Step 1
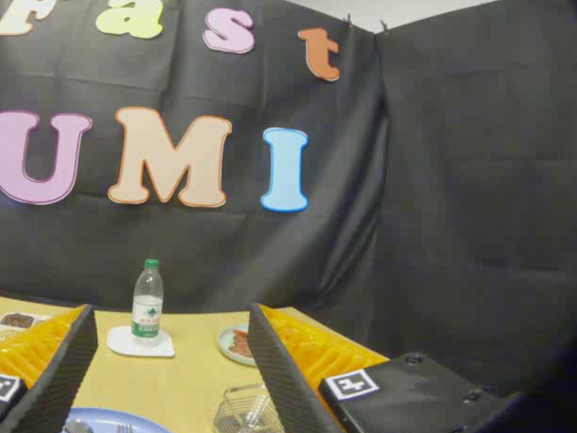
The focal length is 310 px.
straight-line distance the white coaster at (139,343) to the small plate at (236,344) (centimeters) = 20.9
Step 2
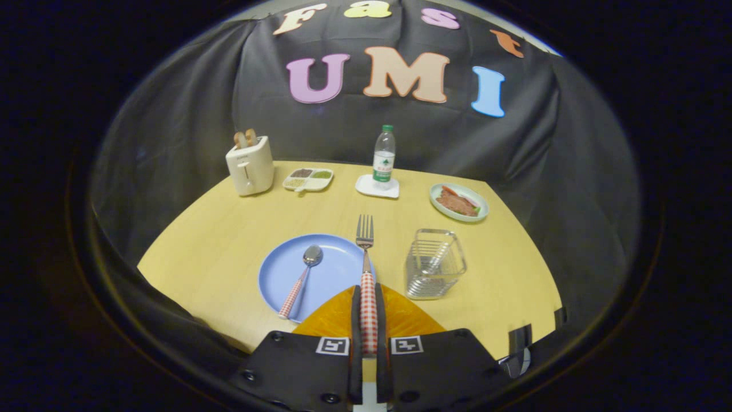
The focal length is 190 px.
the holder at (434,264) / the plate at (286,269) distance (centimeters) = 28.4
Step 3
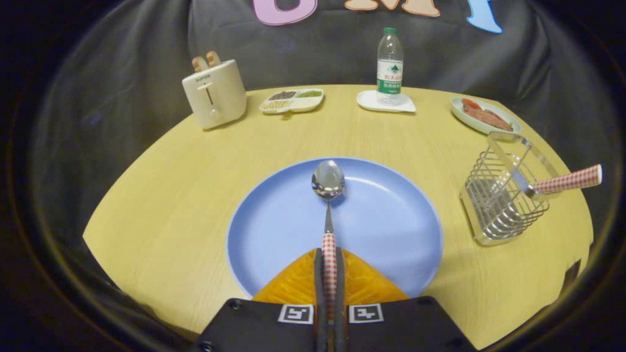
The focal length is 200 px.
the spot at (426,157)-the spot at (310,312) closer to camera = spot at (310,312)
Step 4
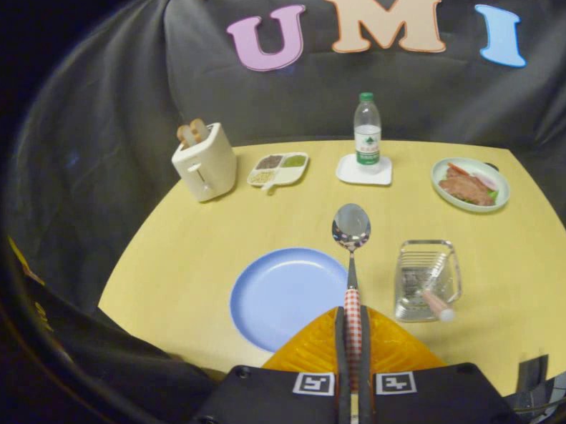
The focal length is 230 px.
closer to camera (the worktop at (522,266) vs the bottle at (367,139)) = worktop
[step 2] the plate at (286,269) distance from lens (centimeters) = 31.6
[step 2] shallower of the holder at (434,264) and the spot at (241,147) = holder at (434,264)
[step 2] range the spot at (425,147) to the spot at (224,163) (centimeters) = 114.6
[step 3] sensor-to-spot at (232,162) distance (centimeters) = 33.0
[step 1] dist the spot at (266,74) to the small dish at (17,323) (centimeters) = 111.9
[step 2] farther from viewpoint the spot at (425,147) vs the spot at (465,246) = spot at (425,147)
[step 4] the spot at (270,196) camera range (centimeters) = 59.4
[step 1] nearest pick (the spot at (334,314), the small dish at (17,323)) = small dish at (17,323)
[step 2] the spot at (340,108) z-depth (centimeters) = 68.7
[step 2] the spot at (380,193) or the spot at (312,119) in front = spot at (380,193)
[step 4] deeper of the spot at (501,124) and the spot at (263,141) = spot at (263,141)
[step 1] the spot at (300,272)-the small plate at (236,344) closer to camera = small plate at (236,344)
